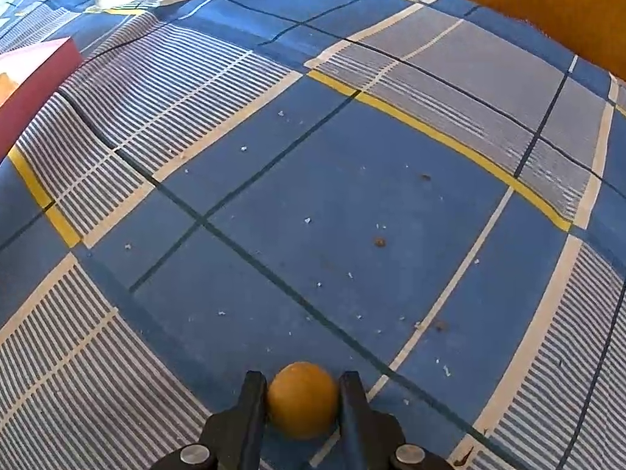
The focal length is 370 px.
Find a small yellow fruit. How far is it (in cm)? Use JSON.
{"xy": [303, 400], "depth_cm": 10.6}
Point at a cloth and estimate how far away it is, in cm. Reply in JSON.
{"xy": [370, 175], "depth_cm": 16.2}
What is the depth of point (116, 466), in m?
0.112
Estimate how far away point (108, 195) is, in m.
0.163
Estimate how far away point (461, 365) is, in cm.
12.5
